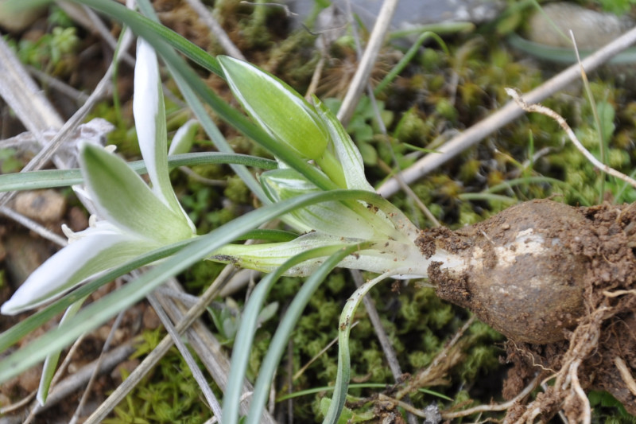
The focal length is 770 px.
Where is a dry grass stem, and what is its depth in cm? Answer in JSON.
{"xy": [186, 355], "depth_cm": 10.3}
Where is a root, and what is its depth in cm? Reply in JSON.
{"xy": [569, 377], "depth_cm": 8.5}
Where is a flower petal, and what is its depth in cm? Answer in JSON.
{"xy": [153, 126], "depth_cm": 8.2}
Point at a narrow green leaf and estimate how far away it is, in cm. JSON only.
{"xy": [54, 358], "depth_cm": 9.0}
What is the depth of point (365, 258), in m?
0.09
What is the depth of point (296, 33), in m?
0.13
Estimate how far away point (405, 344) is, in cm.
11.4
